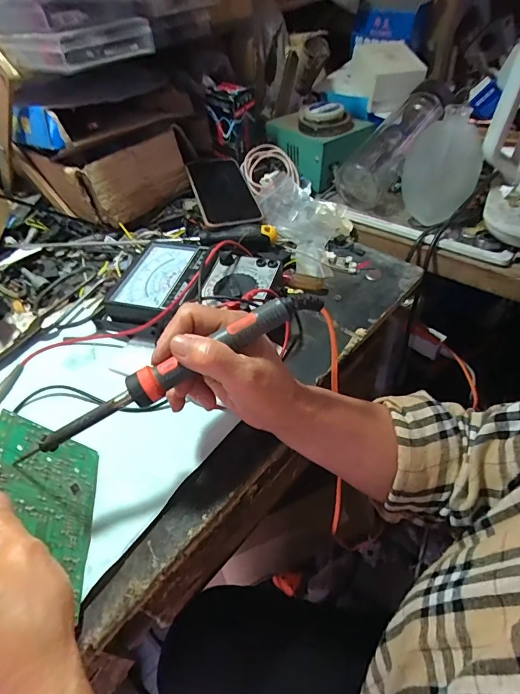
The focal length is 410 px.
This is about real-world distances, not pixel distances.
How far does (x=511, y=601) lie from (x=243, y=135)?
1.936 feet

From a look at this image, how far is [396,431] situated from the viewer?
348mm

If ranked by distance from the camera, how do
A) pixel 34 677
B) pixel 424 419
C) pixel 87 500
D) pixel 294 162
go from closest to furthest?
pixel 34 677 → pixel 87 500 → pixel 424 419 → pixel 294 162

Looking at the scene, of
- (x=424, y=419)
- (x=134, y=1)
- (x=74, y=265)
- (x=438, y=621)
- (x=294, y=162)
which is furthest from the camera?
(x=294, y=162)

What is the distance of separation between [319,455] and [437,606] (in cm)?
13.2

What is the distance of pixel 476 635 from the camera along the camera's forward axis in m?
0.261

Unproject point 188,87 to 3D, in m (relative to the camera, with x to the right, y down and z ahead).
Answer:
(-0.100, -0.361, 0.578)

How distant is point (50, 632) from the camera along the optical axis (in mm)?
196

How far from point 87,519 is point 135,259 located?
336 millimetres

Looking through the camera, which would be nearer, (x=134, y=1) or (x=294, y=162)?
(x=134, y=1)

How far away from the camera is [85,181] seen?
513mm

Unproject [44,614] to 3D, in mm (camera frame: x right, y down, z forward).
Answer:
(-104, 129, 200)

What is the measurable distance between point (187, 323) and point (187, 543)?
0.166 meters

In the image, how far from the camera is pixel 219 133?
1.918 ft

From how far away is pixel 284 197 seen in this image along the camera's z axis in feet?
1.898

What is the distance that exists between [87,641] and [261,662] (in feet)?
0.748

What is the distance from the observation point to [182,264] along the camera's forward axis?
45.6 centimetres

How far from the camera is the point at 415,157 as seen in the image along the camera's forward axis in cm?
53.8

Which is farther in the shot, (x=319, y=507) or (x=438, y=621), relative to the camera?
(x=319, y=507)

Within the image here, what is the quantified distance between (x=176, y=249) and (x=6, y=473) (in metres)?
0.289

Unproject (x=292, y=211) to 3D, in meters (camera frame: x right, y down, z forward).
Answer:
(0.045, -0.187, 0.573)

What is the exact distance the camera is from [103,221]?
1.810 ft

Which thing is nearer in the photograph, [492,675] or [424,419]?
[492,675]
